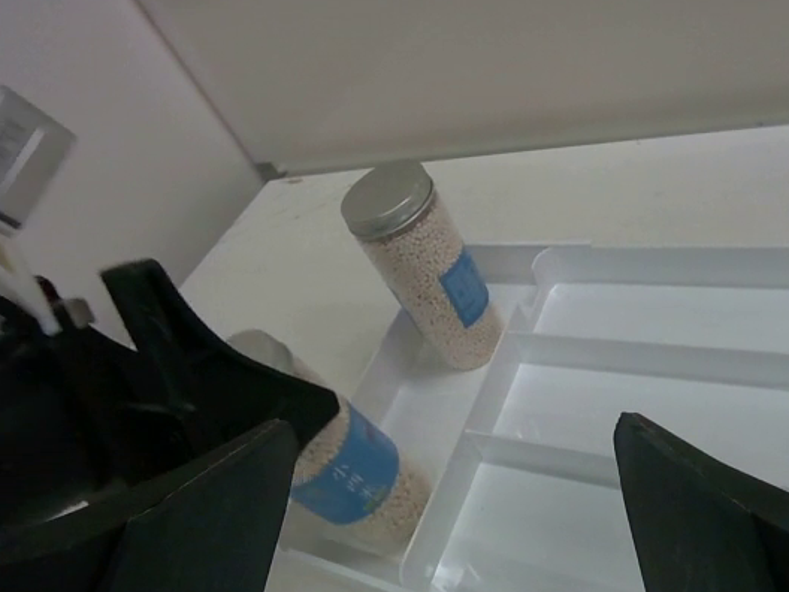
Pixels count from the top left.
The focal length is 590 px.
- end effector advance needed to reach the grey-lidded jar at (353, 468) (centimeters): 7
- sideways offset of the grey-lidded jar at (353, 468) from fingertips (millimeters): left 58
